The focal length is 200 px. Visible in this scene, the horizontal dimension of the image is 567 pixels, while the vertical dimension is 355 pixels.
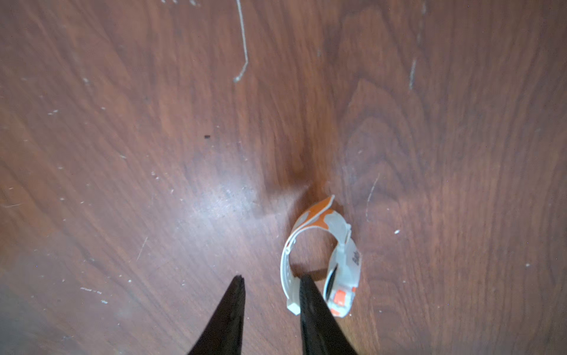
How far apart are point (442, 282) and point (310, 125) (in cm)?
12.7

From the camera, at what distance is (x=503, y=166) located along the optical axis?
0.091 meters

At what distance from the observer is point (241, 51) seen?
80 millimetres

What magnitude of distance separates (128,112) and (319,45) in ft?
0.303

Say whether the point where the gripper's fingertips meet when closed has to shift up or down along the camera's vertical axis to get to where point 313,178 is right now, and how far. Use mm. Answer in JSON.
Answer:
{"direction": "up", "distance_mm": 49}

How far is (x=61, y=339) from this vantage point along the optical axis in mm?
214

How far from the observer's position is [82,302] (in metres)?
0.177

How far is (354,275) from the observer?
100mm

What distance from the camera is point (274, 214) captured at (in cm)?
11.3

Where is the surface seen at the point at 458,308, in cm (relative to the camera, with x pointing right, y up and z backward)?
(12.3, -8.3, -13.3)

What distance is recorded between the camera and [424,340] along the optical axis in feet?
0.496

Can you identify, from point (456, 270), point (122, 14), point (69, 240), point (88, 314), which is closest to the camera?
point (122, 14)

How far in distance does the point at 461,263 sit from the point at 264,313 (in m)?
0.135

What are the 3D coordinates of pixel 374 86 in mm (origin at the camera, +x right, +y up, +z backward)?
(41, 34, -81)

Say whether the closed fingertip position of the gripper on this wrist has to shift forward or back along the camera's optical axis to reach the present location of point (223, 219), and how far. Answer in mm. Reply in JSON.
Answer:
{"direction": "forward", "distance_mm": 23}

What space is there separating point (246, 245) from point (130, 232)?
7.9cm

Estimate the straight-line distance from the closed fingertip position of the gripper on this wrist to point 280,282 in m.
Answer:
0.046

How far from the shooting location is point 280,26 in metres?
0.076

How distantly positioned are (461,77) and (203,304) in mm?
202

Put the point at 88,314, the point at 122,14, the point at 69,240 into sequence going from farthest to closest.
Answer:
the point at 88,314 > the point at 69,240 > the point at 122,14

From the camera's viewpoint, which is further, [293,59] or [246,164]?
[246,164]

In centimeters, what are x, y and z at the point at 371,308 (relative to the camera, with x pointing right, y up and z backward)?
(6.8, -8.8, -14.1)

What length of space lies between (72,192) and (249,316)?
14.6 centimetres

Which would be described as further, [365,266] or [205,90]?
[365,266]

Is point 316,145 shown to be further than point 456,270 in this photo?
No

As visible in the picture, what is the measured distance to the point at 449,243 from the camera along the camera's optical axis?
0.364 ft

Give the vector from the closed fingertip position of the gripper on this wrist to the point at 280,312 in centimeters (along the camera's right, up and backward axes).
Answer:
(0.4, -4.7, -5.7)
